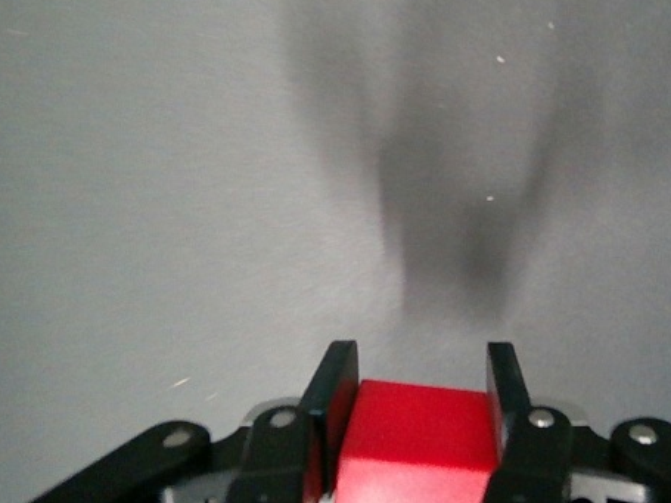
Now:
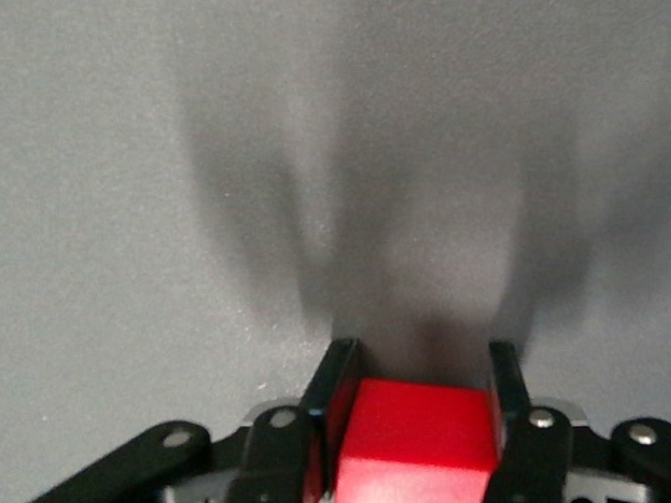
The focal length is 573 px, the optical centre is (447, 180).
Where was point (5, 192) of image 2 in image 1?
[301, 316]
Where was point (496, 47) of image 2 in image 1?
[655, 235]
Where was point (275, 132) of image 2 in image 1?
[493, 284]
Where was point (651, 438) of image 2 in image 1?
on the gripper
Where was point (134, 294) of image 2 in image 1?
hidden
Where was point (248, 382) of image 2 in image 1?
hidden
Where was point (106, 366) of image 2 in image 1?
hidden
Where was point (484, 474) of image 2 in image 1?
moved
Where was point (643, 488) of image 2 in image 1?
on the gripper
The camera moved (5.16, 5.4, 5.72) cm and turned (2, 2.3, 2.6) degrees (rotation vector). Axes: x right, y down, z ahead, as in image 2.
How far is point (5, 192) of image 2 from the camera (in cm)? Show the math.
In image 1: (301, 316)
Lens distortion: too large to triangulate
Depth by eye ≈ 13.8 cm
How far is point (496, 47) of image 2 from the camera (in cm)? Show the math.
In image 1: (655, 235)
Lens distortion: small
Corrected for the turn = (655, 235) rotated by (-2, -2.3, -2.6) degrees = (633, 245)
Shift in y = 245 - 47 = 198 px
Pixels from centre = 245 - 180 = 65 px
Depth = (focal length × move down - pixels from centre × move ahead) / shift = (573 × 5.4 - 65 × 5.72) / 198 = (3094.2 - 371.8) / 198 = 2722.4 / 198 = 13.7 cm
